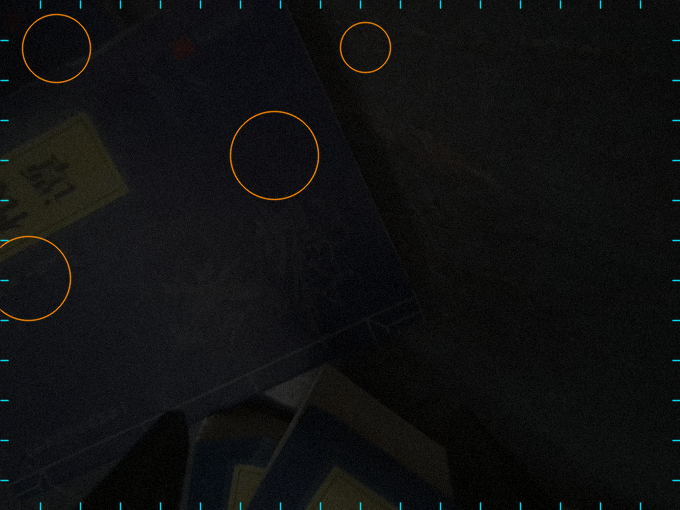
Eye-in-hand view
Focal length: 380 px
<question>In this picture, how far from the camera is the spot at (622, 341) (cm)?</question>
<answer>14.2 centimeters</answer>
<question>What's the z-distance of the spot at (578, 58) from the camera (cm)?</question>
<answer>13.5 centimeters</answer>
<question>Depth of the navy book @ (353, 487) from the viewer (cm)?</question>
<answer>12.8 centimeters</answer>
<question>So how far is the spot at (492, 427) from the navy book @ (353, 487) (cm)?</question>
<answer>5.7 centimeters</answer>
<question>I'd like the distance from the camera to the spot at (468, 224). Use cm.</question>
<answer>14.5 centimeters</answer>
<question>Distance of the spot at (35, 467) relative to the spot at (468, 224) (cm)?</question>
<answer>20.2 centimeters</answer>
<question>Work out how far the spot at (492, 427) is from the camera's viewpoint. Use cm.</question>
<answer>15.0 centimeters</answer>
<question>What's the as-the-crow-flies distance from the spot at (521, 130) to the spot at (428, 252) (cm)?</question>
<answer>5.3 centimeters</answer>
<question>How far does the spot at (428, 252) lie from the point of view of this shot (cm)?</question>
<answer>14.9 centimeters</answer>
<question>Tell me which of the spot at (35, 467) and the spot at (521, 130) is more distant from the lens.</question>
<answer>the spot at (35, 467)</answer>
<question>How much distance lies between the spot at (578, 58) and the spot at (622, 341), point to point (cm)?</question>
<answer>9.5 centimeters</answer>
